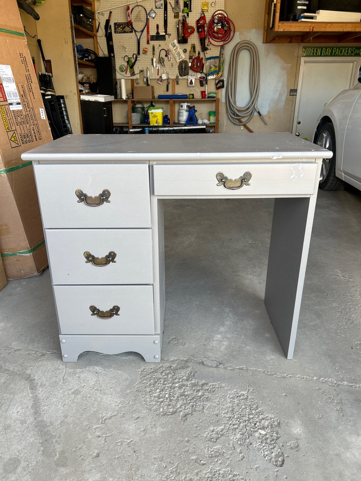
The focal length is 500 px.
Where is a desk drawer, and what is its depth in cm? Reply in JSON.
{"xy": [256, 180], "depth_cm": 169.1}
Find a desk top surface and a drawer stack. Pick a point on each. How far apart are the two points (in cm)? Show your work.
Desk top surface: pixel (177, 148), depth ~ 177.1 cm
Drawer stack: pixel (100, 255), depth ~ 179.5 cm
Gap across the image ~ 47.3 cm
Depth gap = 179.5 - 177.1 = 2.4 cm
Total distance = sqrt(gap across the image**2 + depth gap**2) = sqrt(47.3**2 + 2.4**2) = 47.4 cm
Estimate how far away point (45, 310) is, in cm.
228.6
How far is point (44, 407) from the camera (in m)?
1.73
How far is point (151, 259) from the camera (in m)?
1.80
